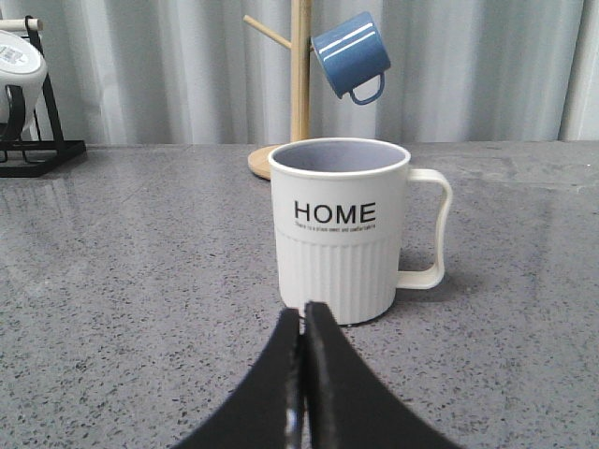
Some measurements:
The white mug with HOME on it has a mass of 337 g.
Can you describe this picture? A white mug marked HOME stands on a speckled grey surface in front of dark gripper fingers, with a blue mug hanging on a wooden stand behind it and a white mug on a black rack at the left.
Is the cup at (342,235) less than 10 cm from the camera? no
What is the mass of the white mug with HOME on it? The white mug with HOME on it has a mass of 337 g.
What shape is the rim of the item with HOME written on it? Round, like a circle
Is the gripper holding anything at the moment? No, the gripper doesn't appear to be holding anything.
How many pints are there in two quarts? Four pints
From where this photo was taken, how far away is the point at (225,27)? around 64.7 cm
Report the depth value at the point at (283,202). around 24.9 cm
